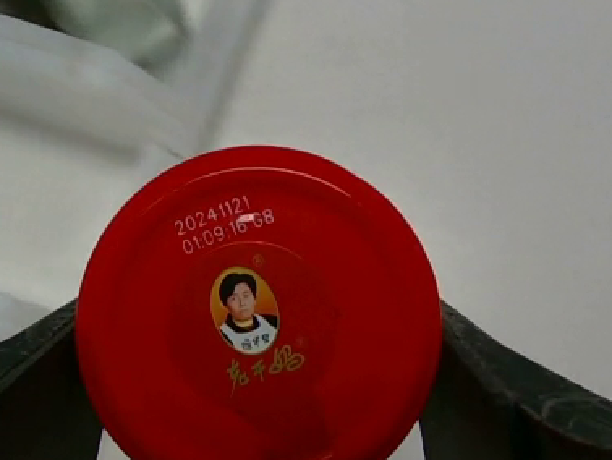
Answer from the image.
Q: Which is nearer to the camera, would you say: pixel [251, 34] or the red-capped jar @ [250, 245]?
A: the red-capped jar @ [250, 245]
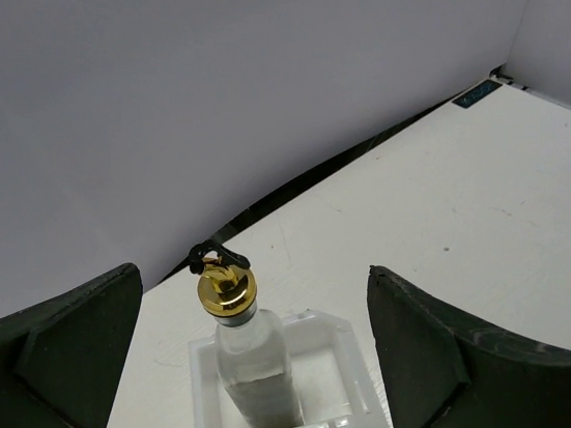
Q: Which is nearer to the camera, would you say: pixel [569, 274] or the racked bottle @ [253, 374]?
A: the racked bottle @ [253, 374]
